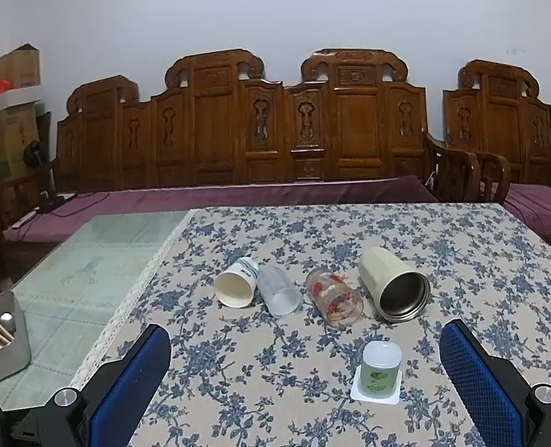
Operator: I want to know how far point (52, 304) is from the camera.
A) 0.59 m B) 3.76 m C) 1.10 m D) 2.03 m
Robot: A
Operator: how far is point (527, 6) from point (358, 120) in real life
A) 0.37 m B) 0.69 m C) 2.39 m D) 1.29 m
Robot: D
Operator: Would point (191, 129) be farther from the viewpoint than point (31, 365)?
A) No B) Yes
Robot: B
